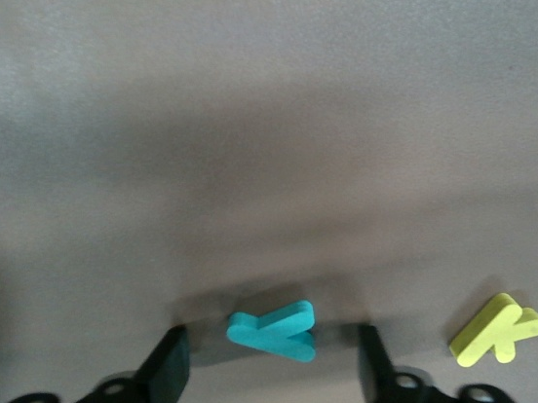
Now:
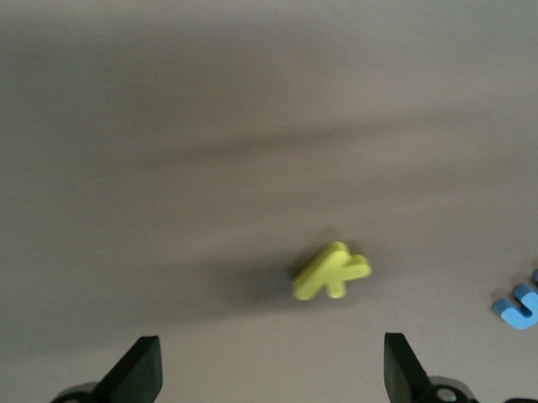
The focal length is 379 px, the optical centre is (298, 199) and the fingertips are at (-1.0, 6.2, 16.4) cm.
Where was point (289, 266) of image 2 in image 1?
[444, 324]
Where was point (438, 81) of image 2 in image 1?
out of view
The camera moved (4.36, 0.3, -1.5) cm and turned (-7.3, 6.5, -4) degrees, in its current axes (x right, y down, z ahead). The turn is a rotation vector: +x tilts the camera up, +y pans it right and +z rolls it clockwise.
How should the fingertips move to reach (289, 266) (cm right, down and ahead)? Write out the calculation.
Match in image 1: (444, 324)
Lens distortion: small
Corrected for the turn = (444, 324) rotated by (7.3, -6.5, 4) degrees = (386, 277)
Shift in x = 386 - 289 = 97 px
Pixels from centre = 386 - 298 = 88 px
Depth = (focal length * move right - pixels from centre * move ahead) / shift = (379 * 4.36 - 88 * (-1.5)) / 97 = (1652.44 - (-132)) / 97 = 1784.44 / 97 = 18.4 cm
Right of the camera = (x - centre x) * depth / focal length = (289 - 298) * 18.4 / 379 = -0.4 cm
Down from the camera = (y - centre y) * depth / focal length = (266 - 199) * 18.4 / 379 = 3.3 cm
From the fingertips = (right, down, depth) - fingertips = (-0.4, 3.3, 18.4) - (-1.0, 6.2, 16.4) = (0.6, -2.9, 2.0) cm
Between the fingers? no
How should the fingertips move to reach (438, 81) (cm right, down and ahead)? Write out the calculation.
Match in image 1: out of view, so can't triangulate
Depth by eye ~ 14.5 cm
Right of the camera = (x - centre x) * depth / focal length = (438 - 298) * 14.5 / 379 = 5.4 cm
Down from the camera = (y - centre y) * depth / focal length = (81 - 199) * 14.5 / 379 = -4.5 cm
From the fingertips = (right, down, depth) - fingertips = (5.4, -4.5, 14.5) - (-1.0, 6.2, 16.4) = (6.4, -10.7, -1.9) cm
Between the fingers? no
